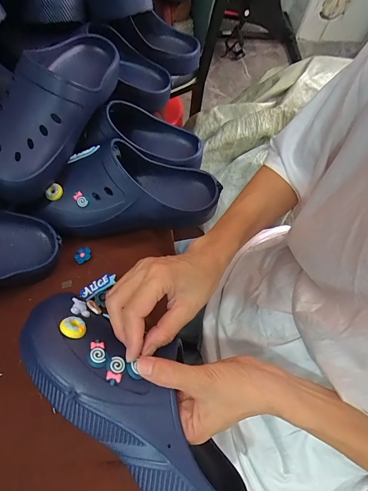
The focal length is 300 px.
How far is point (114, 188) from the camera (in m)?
0.390
